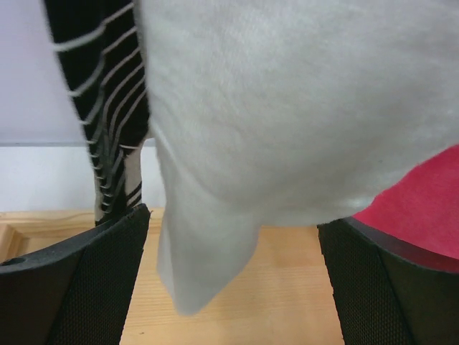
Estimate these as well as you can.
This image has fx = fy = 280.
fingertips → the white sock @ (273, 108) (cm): 8
